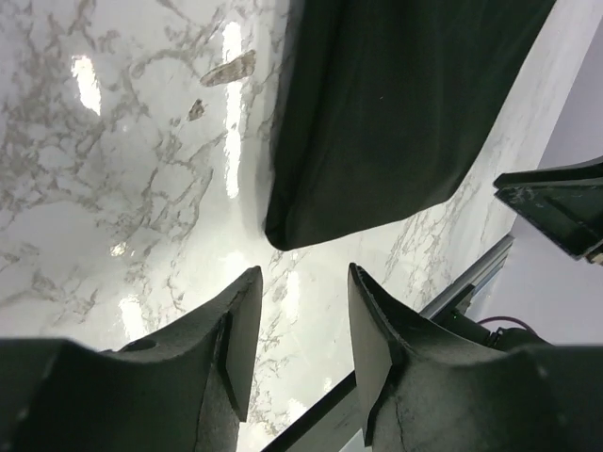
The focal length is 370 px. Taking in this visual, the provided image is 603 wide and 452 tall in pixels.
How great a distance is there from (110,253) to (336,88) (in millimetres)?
117

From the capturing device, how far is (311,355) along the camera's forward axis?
0.980 feet

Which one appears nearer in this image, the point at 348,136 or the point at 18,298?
the point at 18,298

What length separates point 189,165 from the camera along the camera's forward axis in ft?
0.48

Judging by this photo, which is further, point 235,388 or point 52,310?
point 52,310

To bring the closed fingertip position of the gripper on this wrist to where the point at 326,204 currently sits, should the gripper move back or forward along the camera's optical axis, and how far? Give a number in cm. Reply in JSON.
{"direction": "forward", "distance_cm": 5.0}

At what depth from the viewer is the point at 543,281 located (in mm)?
746

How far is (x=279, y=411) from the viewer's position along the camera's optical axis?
0.30 m

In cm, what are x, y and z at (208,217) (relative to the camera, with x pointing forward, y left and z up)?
(16.5, 4.4, 0.5)

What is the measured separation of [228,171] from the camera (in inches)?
6.38

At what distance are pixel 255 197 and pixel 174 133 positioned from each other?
0.05 meters

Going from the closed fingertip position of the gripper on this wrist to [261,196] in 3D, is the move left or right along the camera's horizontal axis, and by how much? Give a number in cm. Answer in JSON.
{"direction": "left", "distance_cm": 2.1}

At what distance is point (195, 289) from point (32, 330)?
0.07 m

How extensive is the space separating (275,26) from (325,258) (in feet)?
0.48

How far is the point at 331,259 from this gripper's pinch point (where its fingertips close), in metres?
0.11

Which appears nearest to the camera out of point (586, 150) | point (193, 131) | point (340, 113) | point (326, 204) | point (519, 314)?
point (193, 131)

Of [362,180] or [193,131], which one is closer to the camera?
[193,131]

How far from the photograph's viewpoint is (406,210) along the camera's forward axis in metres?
0.27

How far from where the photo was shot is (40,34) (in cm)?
9.8

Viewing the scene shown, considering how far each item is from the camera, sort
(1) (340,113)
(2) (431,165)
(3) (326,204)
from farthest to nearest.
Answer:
(2) (431,165), (3) (326,204), (1) (340,113)

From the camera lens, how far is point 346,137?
0.18 m

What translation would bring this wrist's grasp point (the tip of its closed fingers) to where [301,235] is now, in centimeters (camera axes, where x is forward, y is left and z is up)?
(5.0, 0.1, 1.4)

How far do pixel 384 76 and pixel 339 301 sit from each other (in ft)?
0.57

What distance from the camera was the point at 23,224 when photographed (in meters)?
0.11

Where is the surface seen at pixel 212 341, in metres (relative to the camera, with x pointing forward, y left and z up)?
(0.078, 0.020, -0.024)

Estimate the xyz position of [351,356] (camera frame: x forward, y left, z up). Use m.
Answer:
(0.367, -0.045, -0.128)
